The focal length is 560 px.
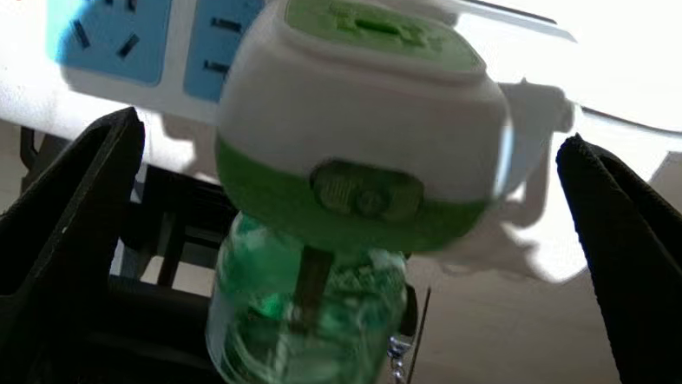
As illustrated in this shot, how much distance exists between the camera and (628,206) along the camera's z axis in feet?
0.326

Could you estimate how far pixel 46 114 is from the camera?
188mm

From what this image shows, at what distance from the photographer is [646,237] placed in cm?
9.4

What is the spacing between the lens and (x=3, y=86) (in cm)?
18.4

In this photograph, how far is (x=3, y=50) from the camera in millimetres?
178

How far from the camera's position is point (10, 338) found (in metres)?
0.066

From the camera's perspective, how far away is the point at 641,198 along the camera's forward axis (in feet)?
0.336
